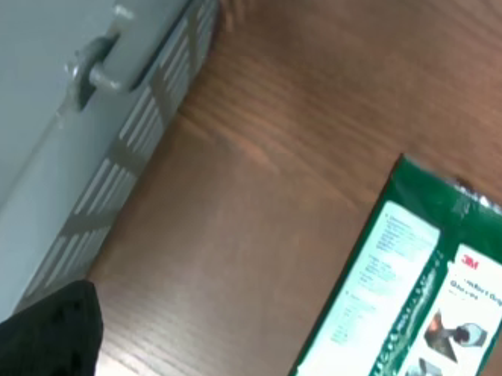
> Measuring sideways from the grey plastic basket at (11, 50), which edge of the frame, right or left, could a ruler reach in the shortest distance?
left
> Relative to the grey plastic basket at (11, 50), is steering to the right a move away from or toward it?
away from
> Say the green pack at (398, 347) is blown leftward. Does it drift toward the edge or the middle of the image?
the middle
